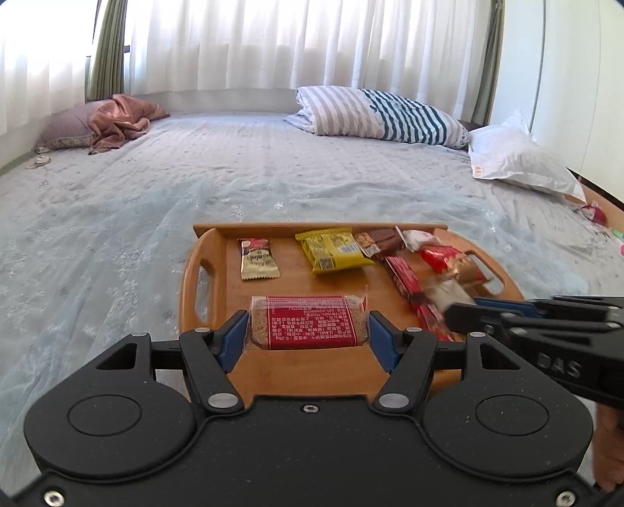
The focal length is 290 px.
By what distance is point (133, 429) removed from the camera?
43 millimetres

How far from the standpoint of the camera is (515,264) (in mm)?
392

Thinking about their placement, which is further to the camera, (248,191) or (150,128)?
(150,128)

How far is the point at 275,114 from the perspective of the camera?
149.4cm

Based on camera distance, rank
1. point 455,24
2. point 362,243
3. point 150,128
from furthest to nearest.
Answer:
point 455,24, point 150,128, point 362,243

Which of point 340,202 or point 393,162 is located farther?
point 393,162

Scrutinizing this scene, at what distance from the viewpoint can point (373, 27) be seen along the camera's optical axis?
1292 mm

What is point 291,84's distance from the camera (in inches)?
56.09

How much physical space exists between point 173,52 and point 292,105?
76.6 cm

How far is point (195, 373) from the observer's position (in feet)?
0.228

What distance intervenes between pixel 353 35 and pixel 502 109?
1.008 m

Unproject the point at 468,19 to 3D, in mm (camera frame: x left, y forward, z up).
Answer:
(-1035, 1258, 1489)

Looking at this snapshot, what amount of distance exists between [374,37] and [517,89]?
0.895 metres

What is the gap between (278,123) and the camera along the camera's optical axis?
125.7cm

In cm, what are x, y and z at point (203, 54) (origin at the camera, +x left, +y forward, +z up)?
(58.0, 124.7, 103.6)

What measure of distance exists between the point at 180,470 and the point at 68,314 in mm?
282

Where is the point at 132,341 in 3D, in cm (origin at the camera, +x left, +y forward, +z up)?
(6.2, 8.4, -3.3)

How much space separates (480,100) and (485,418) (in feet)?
7.024

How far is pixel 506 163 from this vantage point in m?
0.850

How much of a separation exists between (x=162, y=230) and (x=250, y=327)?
0.270 metres

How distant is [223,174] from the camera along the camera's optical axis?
1.906 ft

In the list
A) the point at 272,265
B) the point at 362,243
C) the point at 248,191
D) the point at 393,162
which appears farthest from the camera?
the point at 393,162

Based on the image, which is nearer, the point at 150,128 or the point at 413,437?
the point at 413,437
